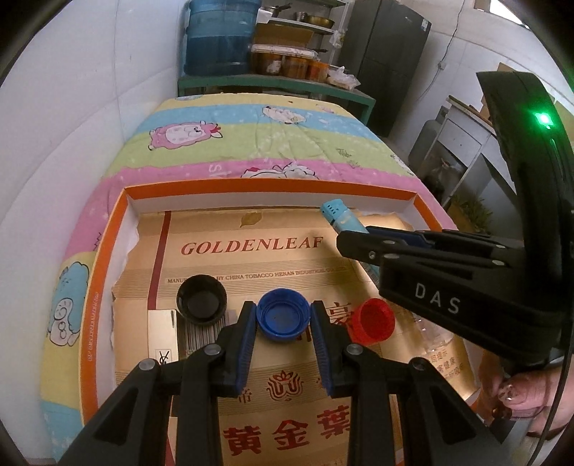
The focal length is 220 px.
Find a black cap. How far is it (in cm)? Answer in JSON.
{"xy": [202, 296], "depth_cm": 12.2}
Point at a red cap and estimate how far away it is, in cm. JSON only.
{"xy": [371, 326], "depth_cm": 13.6}
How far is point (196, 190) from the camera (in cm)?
16.4
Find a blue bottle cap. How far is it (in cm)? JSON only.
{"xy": [283, 313], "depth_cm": 12.3}
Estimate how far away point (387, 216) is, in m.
0.221
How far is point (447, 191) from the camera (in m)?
1.081
